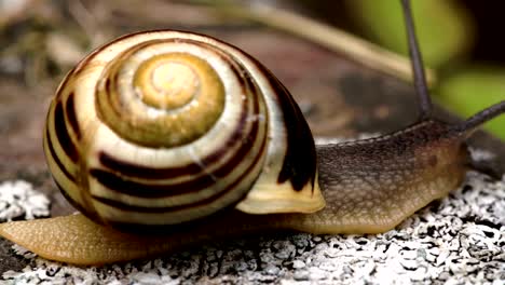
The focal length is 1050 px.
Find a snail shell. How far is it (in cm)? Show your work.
Location: (178, 133)
Endpoints: (49, 118), (314, 150)
Size in pixels = sqrt((314 - 49)^2 + (150 - 118)^2) = 267 px
Physical size: about 2.1 cm
Distance = focal length * physical size / size in pixels = 1050 * 2.1 / 267 = 8.3 cm
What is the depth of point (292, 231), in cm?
9.1
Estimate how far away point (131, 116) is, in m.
0.08
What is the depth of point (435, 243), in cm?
9.1
